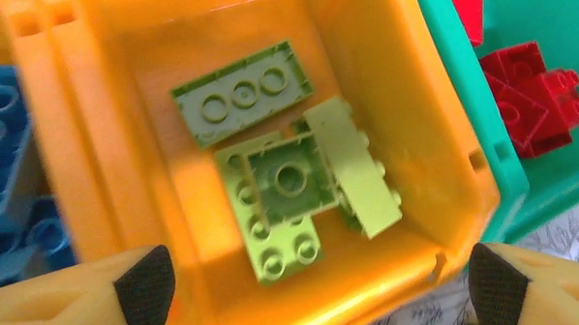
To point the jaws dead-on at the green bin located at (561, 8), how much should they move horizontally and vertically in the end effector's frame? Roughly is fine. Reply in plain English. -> Adjust 13 cm to the right and 4 cm up.
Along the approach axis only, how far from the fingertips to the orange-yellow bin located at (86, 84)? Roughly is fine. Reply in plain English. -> 3 cm ahead.
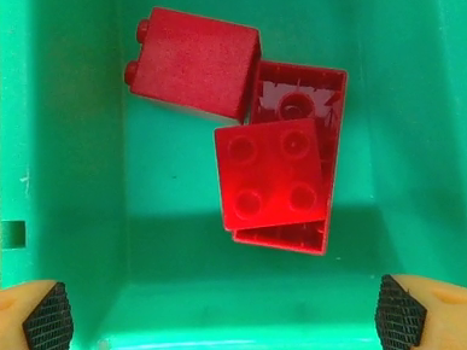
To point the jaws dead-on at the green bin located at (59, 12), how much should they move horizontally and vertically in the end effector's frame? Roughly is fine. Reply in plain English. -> Adjust 5 cm to the left and 4 cm up.
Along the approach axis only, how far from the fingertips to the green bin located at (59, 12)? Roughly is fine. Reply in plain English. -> 7 cm ahead.
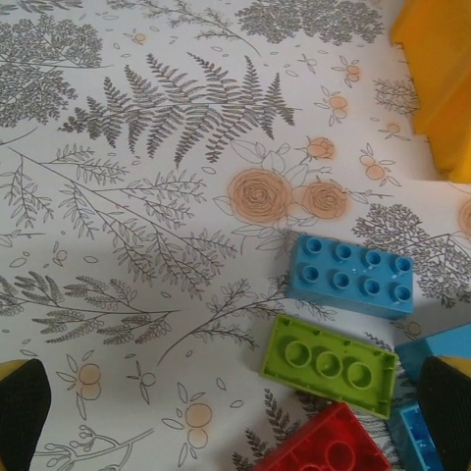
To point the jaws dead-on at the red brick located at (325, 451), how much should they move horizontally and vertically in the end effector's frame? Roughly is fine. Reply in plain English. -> Adjust 4 cm to the right and 8 cm down.
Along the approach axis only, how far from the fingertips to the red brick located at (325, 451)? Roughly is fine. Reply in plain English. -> 4 cm ahead.
